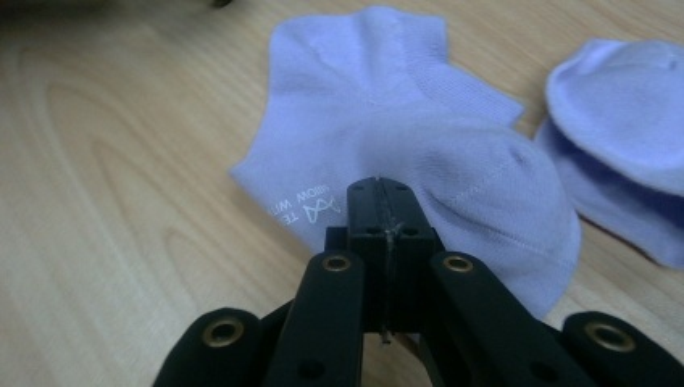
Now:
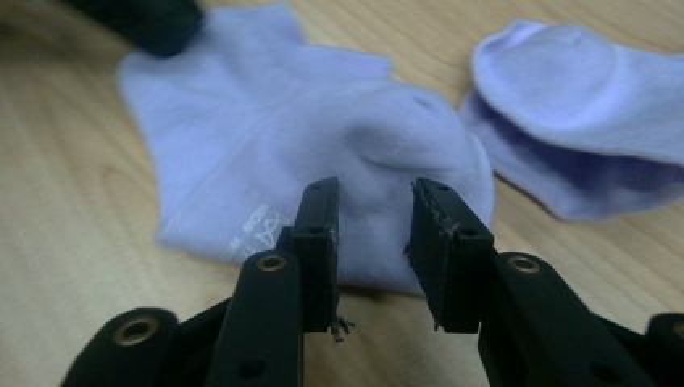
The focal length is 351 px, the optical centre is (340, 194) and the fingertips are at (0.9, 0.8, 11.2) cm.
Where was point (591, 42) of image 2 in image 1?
out of view
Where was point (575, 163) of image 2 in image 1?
[678, 202]
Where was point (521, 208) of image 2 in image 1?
[617, 256]
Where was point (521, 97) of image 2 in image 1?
[610, 132]
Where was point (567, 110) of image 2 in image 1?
[667, 147]
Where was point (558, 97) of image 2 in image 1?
[657, 132]
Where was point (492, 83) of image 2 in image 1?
[572, 116]
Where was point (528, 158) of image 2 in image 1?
[618, 197]
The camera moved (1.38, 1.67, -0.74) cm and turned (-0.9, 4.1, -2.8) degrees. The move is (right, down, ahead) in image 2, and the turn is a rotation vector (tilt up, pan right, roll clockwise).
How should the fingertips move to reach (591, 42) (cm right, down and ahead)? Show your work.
In image 1: out of view, so can't triangulate
Depth ≈ 12.3 cm
Right of the camera = (x - centre x) · depth / focal length = (591 - 340) · 12.3 / 351 = 8.8 cm
Down from the camera = (y - centre y) · depth / focal length = (42 - 194) · 12.3 / 351 = -5.3 cm
From the fingertips = (right, down, depth) - fingertips = (8.8, -5.3, 12.3) - (0.9, 0.8, 11.2) = (7.9, -6.1, 1.1) cm
Between the fingers? no
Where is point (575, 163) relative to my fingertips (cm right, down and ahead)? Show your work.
In image 1: (678, 202)
Lens distortion: small
Without the rotation = (678, 202) rotated by (0.9, -4.1, 2.8) degrees = (632, 211)
Disparity in x = 632 - 575 = 57 px
Pixels from centre = 632 - 340 = 292 px
Depth = (focal length · move right - pixels from centre · move ahead) / disparity = (351 · 1.38 - 292 · (-0.74)) / 57 = (484.38 - (-216.08)) / 57 = 700.46 / 57 = 12.3 cm
Right of the camera = (x - centre x) · depth / focal length = (575 - 340) · 12.3 / 351 = 8.2 cm
Down from the camera = (y - centre y) · depth / focal length = (163 - 194) · 12.3 / 351 = -1.1 cm
From the fingertips = (right, down, depth) - fingertips = (8.2, -1.1, 12.3) - (0.9, 0.8, 11.2) = (7.3, -1.9, 1.1) cm
Between the fingers? no
